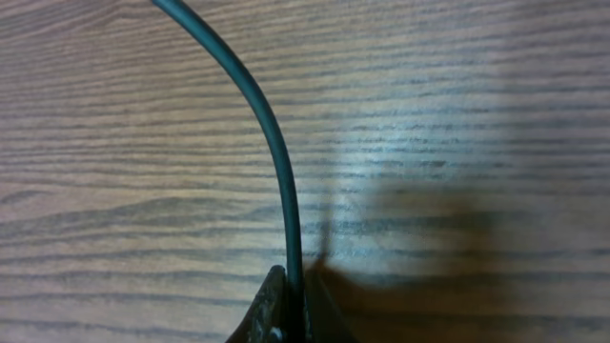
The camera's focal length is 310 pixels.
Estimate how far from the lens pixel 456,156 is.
92 millimeters.
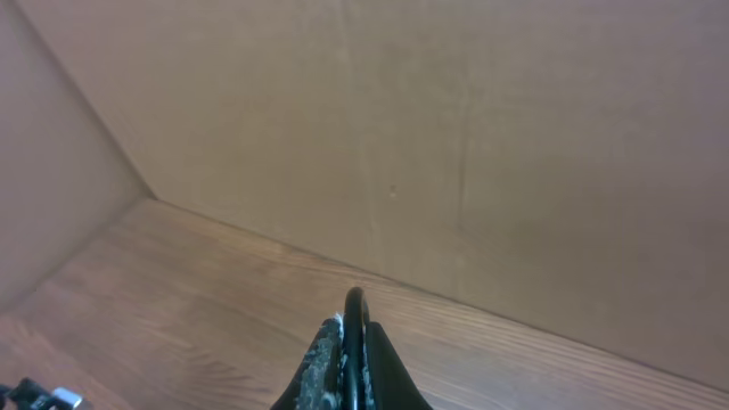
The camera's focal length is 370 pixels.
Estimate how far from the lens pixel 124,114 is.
765 millimeters.
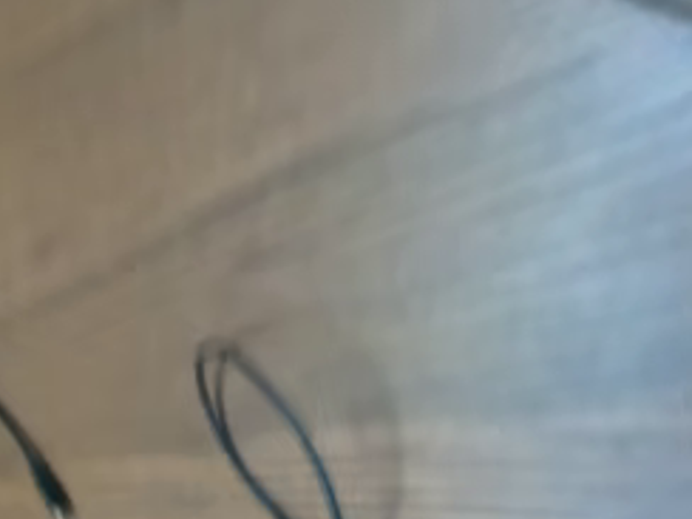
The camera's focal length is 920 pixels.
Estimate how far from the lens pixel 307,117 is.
392 millimeters.
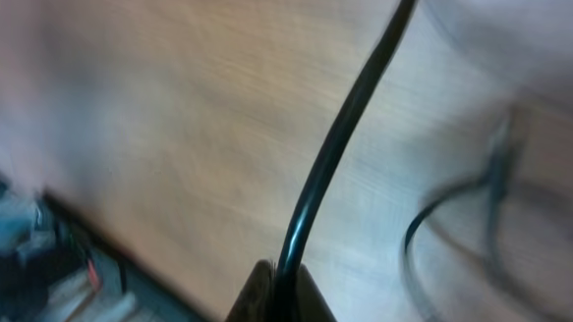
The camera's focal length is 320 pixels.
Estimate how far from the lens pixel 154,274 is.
461 millimeters.
